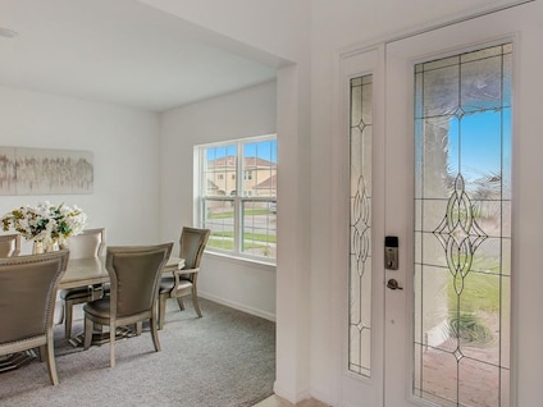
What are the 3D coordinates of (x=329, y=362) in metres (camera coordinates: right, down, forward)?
(0.41, 1.09, 2.51)

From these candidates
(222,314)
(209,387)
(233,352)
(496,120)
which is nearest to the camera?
(496,120)

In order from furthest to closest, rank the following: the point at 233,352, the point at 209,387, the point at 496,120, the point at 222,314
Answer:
the point at 222,314 > the point at 233,352 > the point at 209,387 > the point at 496,120

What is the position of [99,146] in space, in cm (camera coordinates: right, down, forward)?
(-246, -83, 546)

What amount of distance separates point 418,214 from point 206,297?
12.5 ft

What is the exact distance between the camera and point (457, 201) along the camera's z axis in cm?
187

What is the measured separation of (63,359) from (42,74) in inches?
117

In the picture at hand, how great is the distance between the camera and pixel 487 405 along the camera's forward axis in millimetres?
1810

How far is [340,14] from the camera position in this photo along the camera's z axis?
239cm

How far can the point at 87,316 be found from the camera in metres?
3.52

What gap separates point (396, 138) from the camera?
2.09 m

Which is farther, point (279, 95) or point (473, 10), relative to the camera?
point (279, 95)

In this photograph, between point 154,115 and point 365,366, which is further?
point 154,115

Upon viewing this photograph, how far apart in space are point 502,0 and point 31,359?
4353 millimetres

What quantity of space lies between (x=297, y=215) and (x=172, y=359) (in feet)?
6.01

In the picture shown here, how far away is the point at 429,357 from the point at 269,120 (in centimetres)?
304

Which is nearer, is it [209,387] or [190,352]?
[209,387]

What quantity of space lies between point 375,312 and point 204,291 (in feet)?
11.4

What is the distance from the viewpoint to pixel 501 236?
1736mm

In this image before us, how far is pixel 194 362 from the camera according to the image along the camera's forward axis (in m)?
3.23

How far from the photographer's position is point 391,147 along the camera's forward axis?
6.95ft

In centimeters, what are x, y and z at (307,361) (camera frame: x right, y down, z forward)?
(27, 113, 263)

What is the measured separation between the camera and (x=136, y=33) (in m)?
3.05
